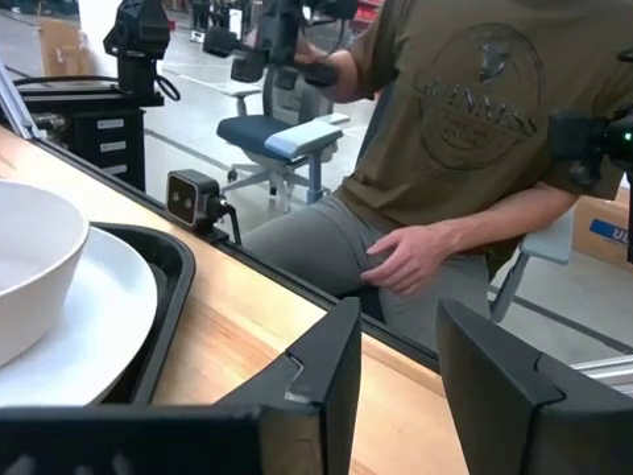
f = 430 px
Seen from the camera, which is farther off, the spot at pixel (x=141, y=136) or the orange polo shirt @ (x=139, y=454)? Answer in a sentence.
I can't tell, because I don't see any orange polo shirt.
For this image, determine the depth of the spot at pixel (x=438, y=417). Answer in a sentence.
The depth is 254 mm.
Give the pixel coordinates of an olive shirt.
(x=476, y=132)
